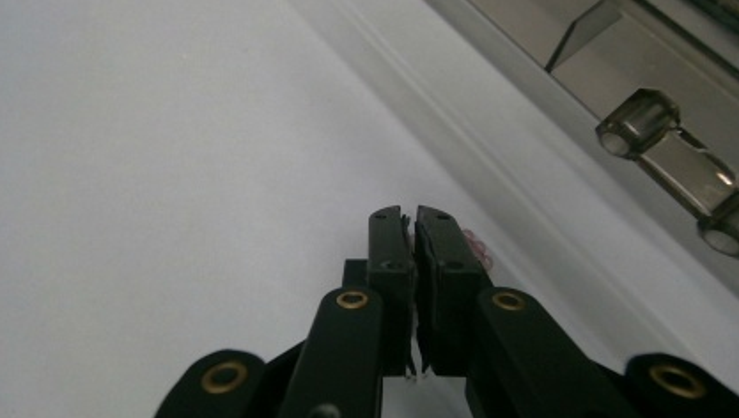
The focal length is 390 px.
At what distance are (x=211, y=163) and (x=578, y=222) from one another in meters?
0.11

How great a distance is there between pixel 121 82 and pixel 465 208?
126 millimetres

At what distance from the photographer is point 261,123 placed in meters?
0.13

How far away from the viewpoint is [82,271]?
11.5 cm

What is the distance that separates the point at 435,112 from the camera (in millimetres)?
125

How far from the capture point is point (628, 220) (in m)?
0.11

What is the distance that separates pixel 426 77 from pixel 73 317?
132mm

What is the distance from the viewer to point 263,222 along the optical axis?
0.12 meters

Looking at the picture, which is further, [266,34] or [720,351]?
[266,34]

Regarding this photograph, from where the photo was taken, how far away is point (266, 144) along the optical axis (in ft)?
0.41

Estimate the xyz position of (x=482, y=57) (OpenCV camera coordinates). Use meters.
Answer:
(0.038, -0.051, 0.130)

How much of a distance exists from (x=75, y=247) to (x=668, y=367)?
0.15 metres

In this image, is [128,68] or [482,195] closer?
[482,195]

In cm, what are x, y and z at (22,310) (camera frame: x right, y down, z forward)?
(-10.3, 3.0, 11.3)

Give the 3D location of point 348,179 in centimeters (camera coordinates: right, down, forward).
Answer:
(-0.7, -0.9, 12.0)

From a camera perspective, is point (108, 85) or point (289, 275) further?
point (108, 85)

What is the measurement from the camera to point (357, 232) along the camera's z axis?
0.12 meters

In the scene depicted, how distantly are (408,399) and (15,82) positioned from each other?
0.560 feet

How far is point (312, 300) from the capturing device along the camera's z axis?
110mm

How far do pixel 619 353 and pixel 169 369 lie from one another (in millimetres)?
123

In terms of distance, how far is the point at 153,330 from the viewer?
109 millimetres
